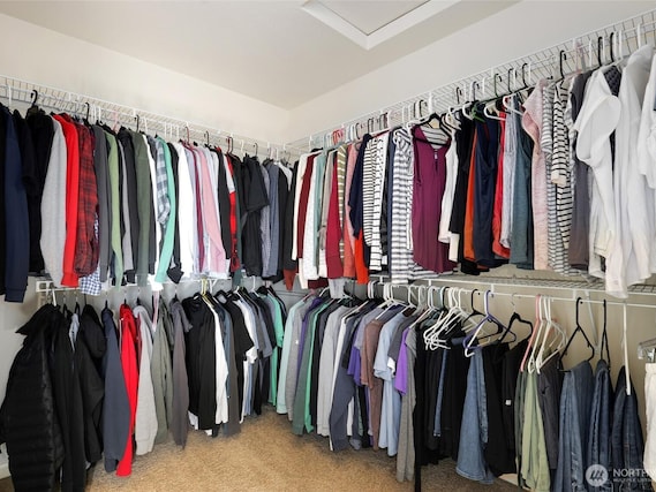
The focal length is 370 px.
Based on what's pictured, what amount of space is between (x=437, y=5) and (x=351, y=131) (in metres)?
0.84

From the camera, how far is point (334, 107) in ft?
10.4

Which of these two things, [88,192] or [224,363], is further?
[224,363]

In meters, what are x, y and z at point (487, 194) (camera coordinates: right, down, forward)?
(0.70, -0.23, 1.63)

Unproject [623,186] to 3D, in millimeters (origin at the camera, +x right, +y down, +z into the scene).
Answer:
(984, -200, 1245)

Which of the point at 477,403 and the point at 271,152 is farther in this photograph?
the point at 271,152

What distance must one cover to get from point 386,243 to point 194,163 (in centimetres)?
128

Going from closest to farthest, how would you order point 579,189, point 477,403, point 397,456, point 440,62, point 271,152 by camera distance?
point 579,189, point 477,403, point 397,456, point 440,62, point 271,152

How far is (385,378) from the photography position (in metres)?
1.96

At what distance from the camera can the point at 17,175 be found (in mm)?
1584

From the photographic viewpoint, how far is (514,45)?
6.80 ft

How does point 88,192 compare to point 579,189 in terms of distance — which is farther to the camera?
point 88,192

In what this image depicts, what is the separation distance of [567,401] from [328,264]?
1.30 metres

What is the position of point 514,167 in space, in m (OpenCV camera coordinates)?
(0.77, -0.32, 1.53)

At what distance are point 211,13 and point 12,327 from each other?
213cm

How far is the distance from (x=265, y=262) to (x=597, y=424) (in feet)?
6.33

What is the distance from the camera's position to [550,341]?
6.15 feet

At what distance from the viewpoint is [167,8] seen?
2052 millimetres

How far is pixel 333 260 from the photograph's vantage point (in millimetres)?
2188

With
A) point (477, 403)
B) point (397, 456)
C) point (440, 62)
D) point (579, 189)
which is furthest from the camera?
point (440, 62)

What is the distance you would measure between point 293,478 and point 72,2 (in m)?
2.88

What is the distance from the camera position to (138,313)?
87.2 inches

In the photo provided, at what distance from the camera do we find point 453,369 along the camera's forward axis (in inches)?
70.2
